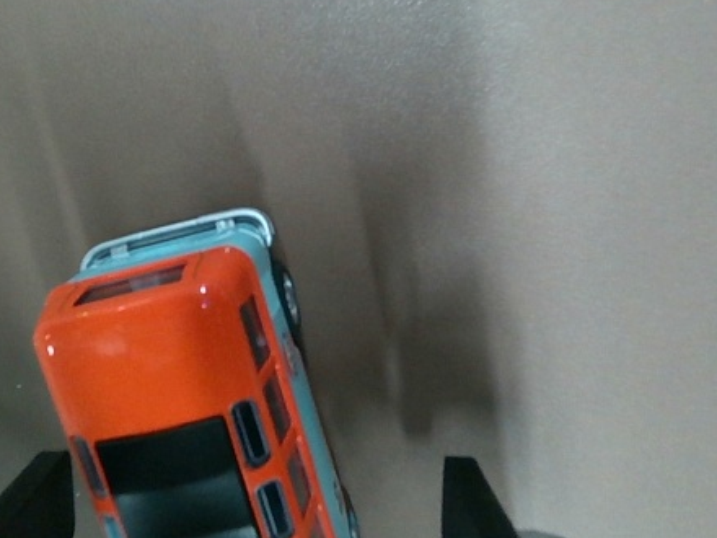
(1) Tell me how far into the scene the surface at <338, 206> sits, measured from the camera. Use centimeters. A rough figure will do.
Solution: 16
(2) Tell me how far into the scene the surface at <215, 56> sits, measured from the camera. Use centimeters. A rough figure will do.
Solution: 15
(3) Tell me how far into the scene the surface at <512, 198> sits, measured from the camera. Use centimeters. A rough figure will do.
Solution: 16
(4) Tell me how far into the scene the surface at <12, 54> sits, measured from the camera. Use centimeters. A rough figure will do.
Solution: 15
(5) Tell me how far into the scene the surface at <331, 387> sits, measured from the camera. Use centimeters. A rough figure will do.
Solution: 17
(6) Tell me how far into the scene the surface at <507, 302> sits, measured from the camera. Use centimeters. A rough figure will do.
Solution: 17
